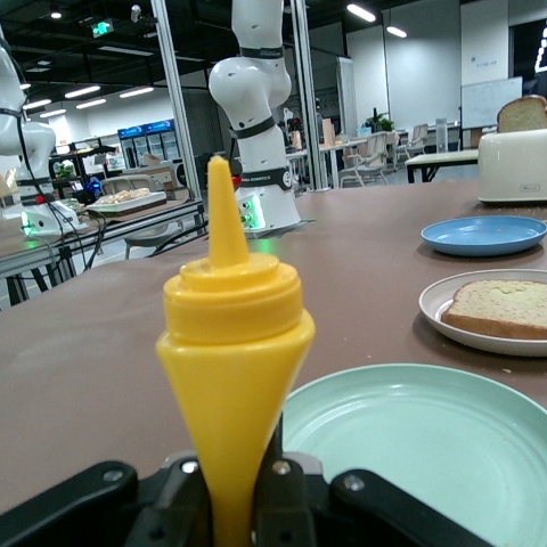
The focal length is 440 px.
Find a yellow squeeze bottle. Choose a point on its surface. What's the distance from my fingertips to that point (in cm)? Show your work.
Where the fingertips would meet: at (255, 435), depth ~ 16.4 cm
Yellow squeeze bottle: at (234, 342), depth ~ 9.9 cm
Forward = object depth - fingertip depth = 9.9 - 16.4 = -6.5 cm
Right of the fingertips ~ 0.0 cm
Down from the fingertips ~ -4.5 cm
Straight-line distance = sqrt(forward**2 + right**2 + down**2) = sqrt((-6.5)**2 + 0.0**2 + (-4.5)**2) = 7.9 cm
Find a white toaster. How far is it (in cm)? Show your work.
Position in the image: (538, 164)
Edge pixels: (536, 130), (536, 201)
Size in pixels = 201 - 130 = 71 px
Real size ~ 15.2 cm
Depth = focal length * real size / size in pixels = 440 * 15.2 / 71 = 94.2 cm
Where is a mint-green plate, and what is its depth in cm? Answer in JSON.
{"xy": [459, 439], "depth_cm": 29.8}
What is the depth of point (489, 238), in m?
0.755
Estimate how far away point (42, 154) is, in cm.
157.9
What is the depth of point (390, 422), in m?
0.325
